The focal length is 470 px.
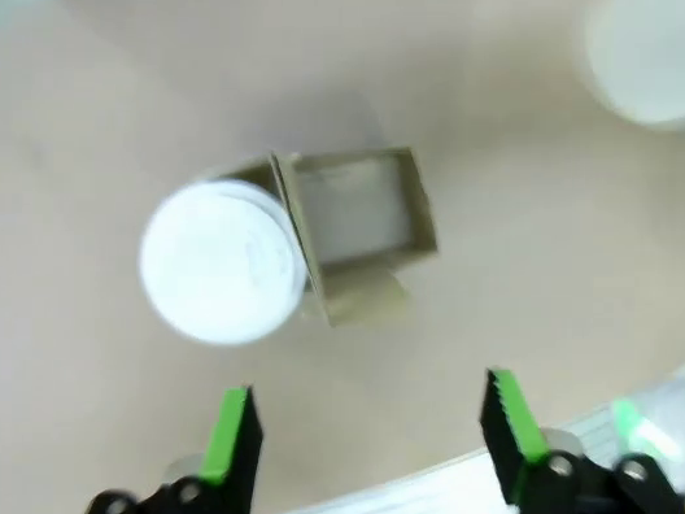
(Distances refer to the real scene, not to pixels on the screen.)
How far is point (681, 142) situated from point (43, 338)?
0.73 m

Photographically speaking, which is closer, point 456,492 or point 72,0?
point 72,0

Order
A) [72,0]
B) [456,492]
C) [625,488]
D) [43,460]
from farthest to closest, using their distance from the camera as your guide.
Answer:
[456,492] > [43,460] > [72,0] > [625,488]

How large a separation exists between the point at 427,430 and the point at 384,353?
0.10m

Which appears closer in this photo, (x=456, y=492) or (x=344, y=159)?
(x=344, y=159)

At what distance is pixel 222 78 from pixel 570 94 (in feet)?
1.11

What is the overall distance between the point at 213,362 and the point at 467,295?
249 millimetres

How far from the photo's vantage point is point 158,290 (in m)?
0.24

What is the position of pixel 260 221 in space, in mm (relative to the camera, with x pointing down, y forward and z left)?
(-18, 235, 41)

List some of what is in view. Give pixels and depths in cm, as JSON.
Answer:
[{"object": "brown cardboard carrier", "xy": [363, 218], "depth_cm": 42.1}]

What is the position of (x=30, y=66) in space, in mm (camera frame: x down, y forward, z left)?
(-201, 384, 321)

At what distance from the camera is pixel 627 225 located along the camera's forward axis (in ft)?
1.44

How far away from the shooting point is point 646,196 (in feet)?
1.44

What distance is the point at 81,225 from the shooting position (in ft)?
1.33

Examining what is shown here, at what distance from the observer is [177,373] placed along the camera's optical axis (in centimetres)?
42.4

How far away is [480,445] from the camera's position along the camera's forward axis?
0.45 meters

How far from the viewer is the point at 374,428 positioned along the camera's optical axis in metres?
0.44

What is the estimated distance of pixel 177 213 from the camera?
0.23 metres
